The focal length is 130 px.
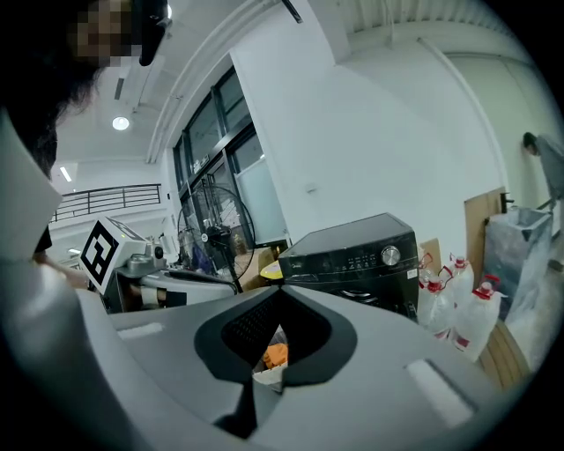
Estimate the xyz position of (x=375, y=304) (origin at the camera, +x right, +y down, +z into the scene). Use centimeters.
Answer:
(39.9, 34.4, 42.7)

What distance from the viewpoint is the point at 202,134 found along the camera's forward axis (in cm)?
271.0

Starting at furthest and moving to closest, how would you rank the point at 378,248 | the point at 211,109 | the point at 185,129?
the point at 185,129 > the point at 211,109 > the point at 378,248

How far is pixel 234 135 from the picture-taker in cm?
193.3

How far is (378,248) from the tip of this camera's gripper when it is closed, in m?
0.454

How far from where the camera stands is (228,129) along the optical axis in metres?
2.244

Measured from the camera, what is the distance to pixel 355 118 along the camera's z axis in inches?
35.05

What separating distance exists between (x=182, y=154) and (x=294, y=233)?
14.006 ft

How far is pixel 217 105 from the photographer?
216.9 centimetres

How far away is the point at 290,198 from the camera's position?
1.374 m

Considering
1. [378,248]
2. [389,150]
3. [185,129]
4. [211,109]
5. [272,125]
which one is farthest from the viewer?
[185,129]

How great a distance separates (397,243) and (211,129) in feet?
11.811

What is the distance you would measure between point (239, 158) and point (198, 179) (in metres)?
1.341

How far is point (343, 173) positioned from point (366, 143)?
1.073 ft

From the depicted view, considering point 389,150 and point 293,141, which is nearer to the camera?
point 389,150

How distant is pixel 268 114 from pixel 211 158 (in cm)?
161.0

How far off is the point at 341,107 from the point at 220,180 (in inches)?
90.47

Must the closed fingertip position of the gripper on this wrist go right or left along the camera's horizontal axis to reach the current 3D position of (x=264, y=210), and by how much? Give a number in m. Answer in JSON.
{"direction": "left", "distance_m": 0.216}

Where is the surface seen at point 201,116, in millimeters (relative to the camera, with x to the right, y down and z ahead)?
(-2056, -2760, 2667)

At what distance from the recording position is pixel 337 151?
1041 millimetres

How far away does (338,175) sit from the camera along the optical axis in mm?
1083

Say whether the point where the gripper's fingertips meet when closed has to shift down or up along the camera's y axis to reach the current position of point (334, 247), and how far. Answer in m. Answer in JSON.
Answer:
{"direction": "down", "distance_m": 0.049}

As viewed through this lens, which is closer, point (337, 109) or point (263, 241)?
point (337, 109)

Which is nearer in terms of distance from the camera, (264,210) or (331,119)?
(331,119)

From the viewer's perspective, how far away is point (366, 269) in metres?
0.420

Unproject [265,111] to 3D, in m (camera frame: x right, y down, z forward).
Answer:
(-0.163, -1.305, 1.312)

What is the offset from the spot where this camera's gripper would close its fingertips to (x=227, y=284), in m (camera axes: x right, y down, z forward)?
(-0.053, 0.020, 0.034)
